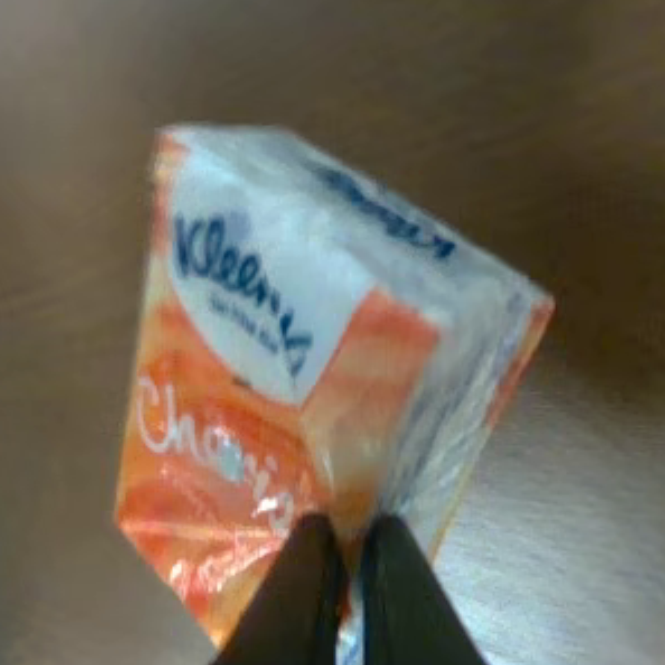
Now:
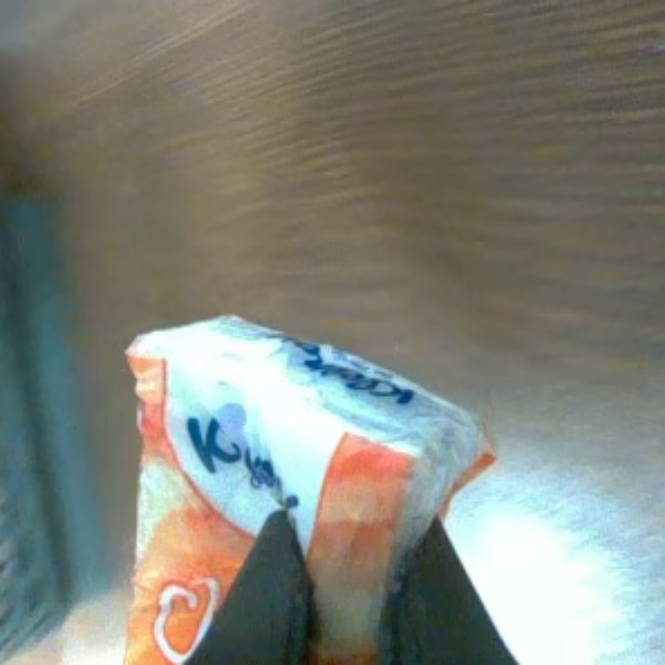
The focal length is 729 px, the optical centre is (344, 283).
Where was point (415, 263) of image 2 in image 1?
hidden
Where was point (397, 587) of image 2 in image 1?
on the gripper
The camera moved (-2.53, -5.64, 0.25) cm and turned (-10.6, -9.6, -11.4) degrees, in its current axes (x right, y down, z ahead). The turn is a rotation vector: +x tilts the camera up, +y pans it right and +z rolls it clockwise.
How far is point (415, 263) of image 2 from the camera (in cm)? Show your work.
In image 1: hidden, so can't triangulate
Estimated depth ≈ 20.5 cm
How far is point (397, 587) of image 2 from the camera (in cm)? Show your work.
In image 1: it moves with the camera, so can't triangulate
Estimated depth ≈ 7.5 cm
